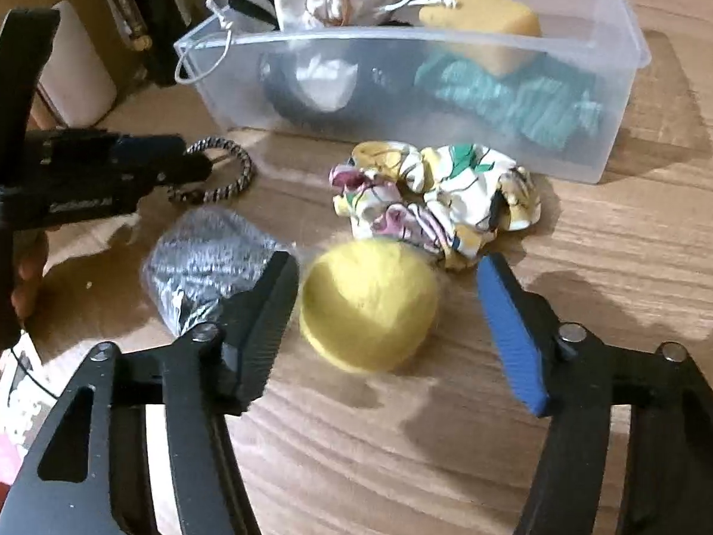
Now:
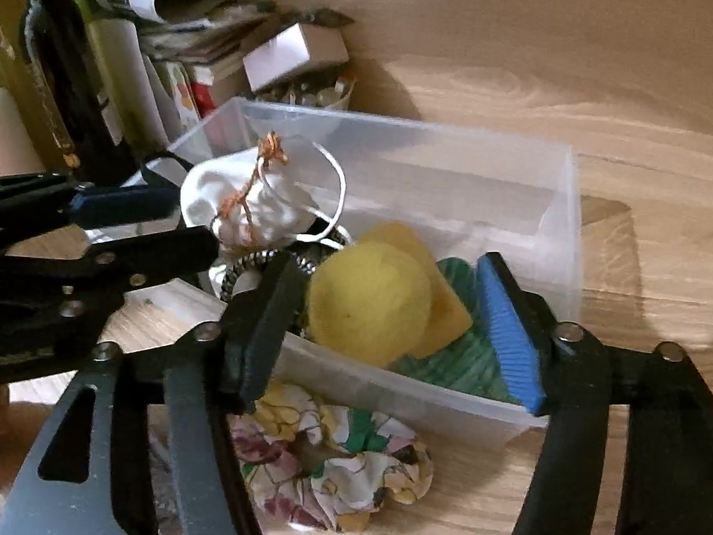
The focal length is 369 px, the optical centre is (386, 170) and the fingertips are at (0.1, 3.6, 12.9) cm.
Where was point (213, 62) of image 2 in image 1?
out of view
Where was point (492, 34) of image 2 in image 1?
out of view
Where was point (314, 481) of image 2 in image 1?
[426, 195]
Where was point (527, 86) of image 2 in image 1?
out of view
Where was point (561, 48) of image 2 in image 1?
out of view
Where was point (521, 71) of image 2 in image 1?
out of view
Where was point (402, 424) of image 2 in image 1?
[503, 155]
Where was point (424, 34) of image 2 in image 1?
out of view
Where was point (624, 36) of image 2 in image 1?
out of view
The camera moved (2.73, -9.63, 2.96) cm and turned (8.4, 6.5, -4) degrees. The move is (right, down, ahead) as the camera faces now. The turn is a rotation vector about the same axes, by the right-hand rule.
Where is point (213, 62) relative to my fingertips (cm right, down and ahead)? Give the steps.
In image 1: out of view, so can't triangulate
Depth by eye ≈ 29.2 cm
Right of the camera ≈ -15.5 cm
Down from the camera ≈ -9.7 cm
Offset = (right, down, depth) - fingertips = (-15.5, -9.7, 29.2) - (0.1, 3.6, 12.9) = (-15.6, -13.3, 16.3) cm
Between the fingers? no
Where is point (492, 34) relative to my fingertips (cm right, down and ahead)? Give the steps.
In image 1: out of view, so can't triangulate
Depth by eye ≈ 29.0 cm
Right of the camera ≈ 9.0 cm
Down from the camera ≈ -11.6 cm
Offset = (right, down, depth) - fingertips = (9.0, -11.6, 29.0) - (0.1, 3.6, 12.9) = (8.9, -15.2, 16.1) cm
Between the fingers? no
